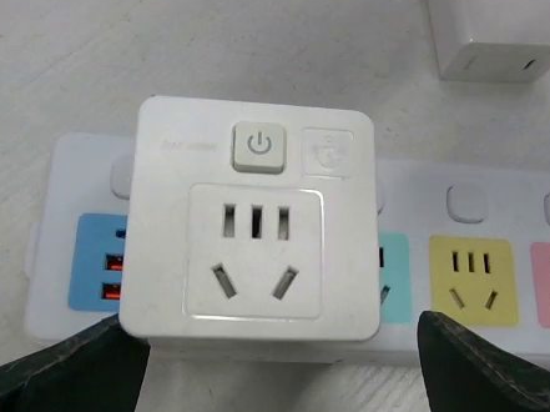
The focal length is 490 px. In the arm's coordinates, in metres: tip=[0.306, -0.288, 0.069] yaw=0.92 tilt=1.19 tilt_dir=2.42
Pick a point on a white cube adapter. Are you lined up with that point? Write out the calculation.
White cube adapter: pixel (252, 237)
Spot straight below the gripper: (282, 321)
Error right in the image ≈ -0.013 m
Error up in the image ≈ 0.013 m
Image right, in the arm's axes = (cos(yaw), sin(yaw)) = (cos(0.92), sin(0.92)) = (0.606, 0.796)
Image up, in the arm's axes = (-sin(yaw), cos(yaw)) = (-0.796, 0.606)
Move = error right * image right + error up * image up = -0.013 * (0.606, 0.796) + 0.013 * (-0.796, 0.606) = (-0.018, -0.002) m
New position = tip + move = (0.306, -0.288) + (-0.018, -0.002) = (0.288, -0.290) m
Distance to move = sqrt((-0.018)^2 + (-0.002)^2) = 0.018 m
Lined up (within 0.02 m)? 0.018 < 0.02, so yes
